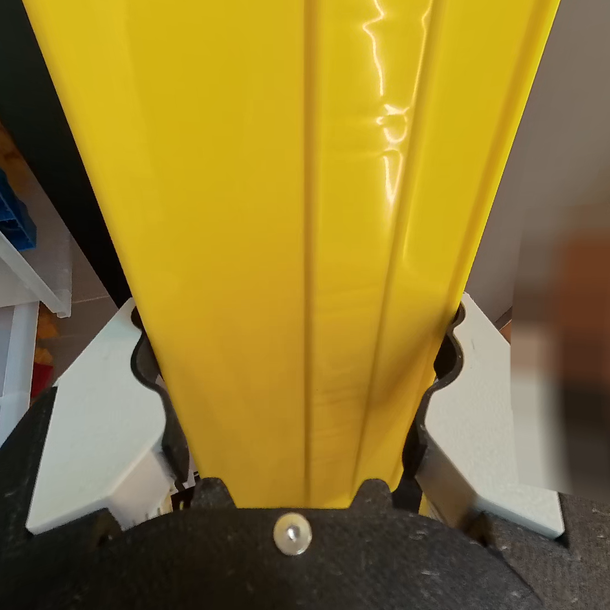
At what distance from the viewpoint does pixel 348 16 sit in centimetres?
6.4

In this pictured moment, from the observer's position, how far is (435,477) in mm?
66

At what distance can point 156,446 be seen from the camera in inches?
2.58

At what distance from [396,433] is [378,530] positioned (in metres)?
0.097

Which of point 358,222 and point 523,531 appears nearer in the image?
point 523,531

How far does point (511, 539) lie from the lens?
53 millimetres

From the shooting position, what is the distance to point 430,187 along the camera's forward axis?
0.086 metres

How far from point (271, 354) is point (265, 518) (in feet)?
0.186

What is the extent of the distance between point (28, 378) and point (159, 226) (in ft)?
0.965

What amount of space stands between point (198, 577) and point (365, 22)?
101mm

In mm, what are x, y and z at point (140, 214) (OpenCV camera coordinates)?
(-40, -22, 77)

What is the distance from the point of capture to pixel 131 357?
9.0 cm

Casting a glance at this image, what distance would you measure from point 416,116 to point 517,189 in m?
0.513

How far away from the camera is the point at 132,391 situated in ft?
0.257

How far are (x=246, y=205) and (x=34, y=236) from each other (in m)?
0.348

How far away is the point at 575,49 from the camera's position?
36.2 cm

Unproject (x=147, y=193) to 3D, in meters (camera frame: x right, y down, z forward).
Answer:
(-0.037, -0.026, 0.075)

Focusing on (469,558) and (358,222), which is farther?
(358,222)

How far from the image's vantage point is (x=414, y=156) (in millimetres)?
81

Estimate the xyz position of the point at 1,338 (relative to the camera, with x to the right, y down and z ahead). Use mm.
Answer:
(-280, 31, 283)
